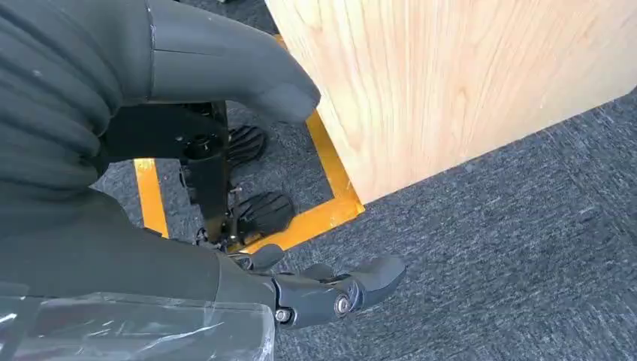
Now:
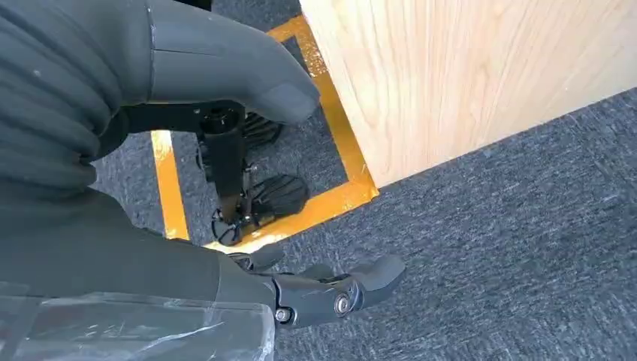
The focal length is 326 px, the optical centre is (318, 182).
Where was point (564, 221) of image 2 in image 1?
[544, 234]
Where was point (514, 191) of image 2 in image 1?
[496, 205]
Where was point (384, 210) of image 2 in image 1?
[370, 226]
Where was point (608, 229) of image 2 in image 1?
[585, 241]
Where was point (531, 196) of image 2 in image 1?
[512, 210]
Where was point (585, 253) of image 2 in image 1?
[564, 265]
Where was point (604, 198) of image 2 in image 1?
[580, 210]
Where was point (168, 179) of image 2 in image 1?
[151, 197]
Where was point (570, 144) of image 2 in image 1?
[547, 158]
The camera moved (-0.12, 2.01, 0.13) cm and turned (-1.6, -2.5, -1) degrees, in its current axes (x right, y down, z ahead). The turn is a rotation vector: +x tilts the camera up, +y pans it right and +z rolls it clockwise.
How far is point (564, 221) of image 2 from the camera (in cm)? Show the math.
Same point in image 1: (544, 234)
Lens distortion: small
With the camera's turn undone = (544, 234) rotated by (1.6, 2.5, 1) degrees = (564, 230)
Disparity in y = 230 − 221 = 9 px, too small to triangulate
Depth ≈ 66.4 cm
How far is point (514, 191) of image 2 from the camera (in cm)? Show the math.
Same point in image 1: (496, 205)
Lens distortion: small
With the camera's turn undone = (496, 205) rotated by (1.6, 2.5, 1) degrees = (514, 200)
Disparity in y = 200 − 191 = 9 px, too small to triangulate
Depth ≈ 70.6 cm
